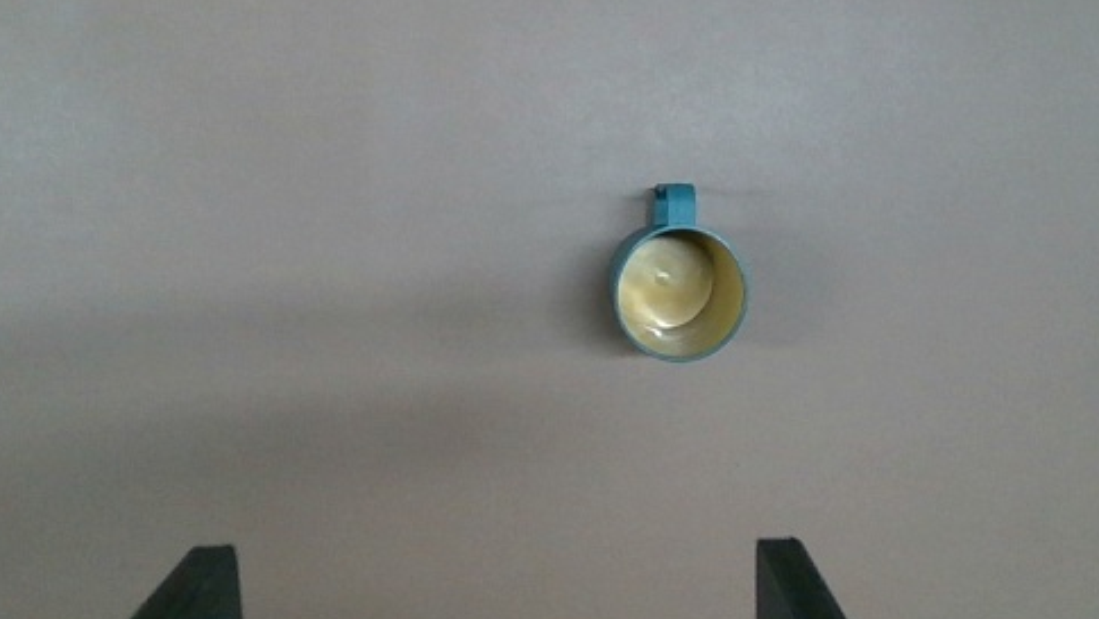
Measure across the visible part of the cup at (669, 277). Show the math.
True size ≈ 9.5 cm
Opposite edges: (639, 229), (715, 350)
Size in the image = √((715 − 639)² + (350 − 229)²) = 143 px
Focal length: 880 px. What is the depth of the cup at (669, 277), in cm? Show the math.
Distance = focal length × true size ÷ size in the image = 880 × 9.5 ÷ 143 = 58.5 cm
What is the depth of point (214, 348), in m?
0.626
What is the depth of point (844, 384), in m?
0.627
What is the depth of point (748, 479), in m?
0.632
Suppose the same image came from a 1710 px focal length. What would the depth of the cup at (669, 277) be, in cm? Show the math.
Distance = focal length × true size ÷ size in the image = 1710 × 9.5 ÷ 143 = 113.6 cm
